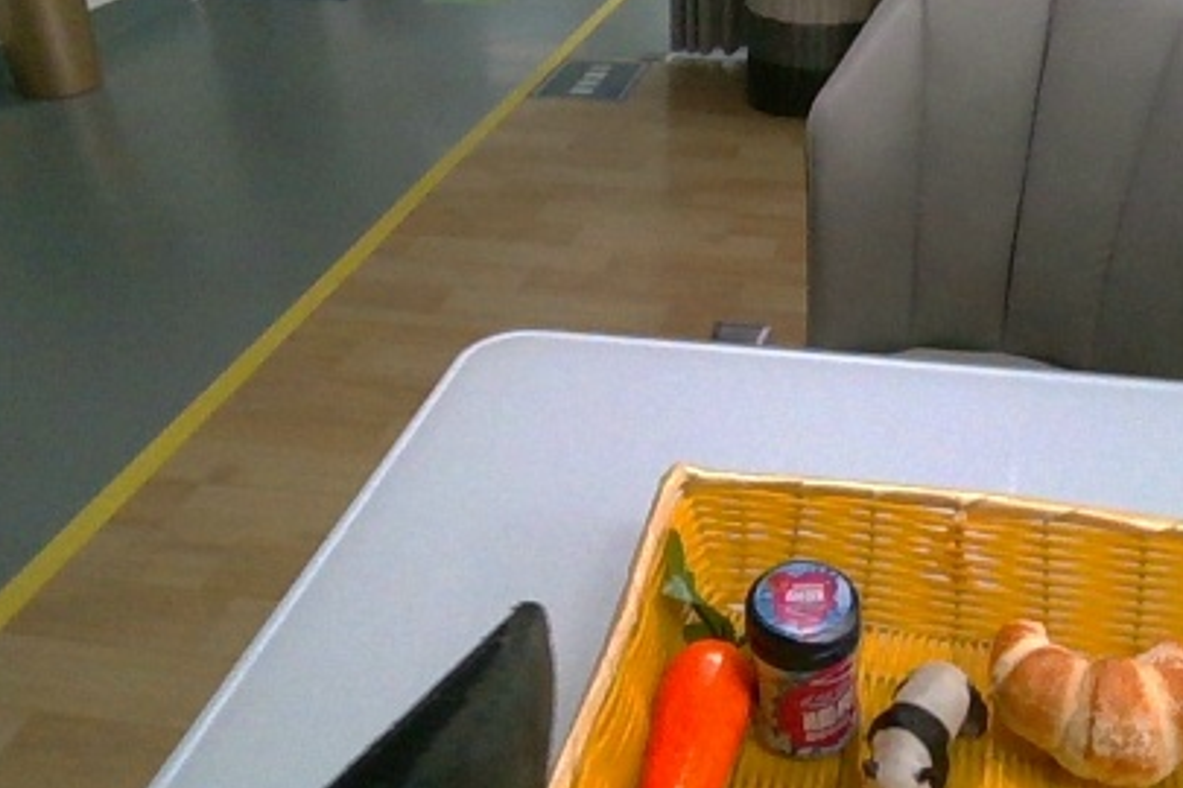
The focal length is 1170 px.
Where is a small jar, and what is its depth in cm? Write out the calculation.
Position in the image: (804, 602)
Opposite edges: (796, 562), (817, 753)
Size in the image = √((817 - 796)² + (753 - 562)²) = 192 px
True size ≈ 8.4 cm
Depth = focal length · true size / size in the image = 1170 · 8.4 / 192 = 51.2 cm
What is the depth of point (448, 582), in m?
0.630
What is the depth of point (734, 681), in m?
0.495
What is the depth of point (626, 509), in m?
0.686
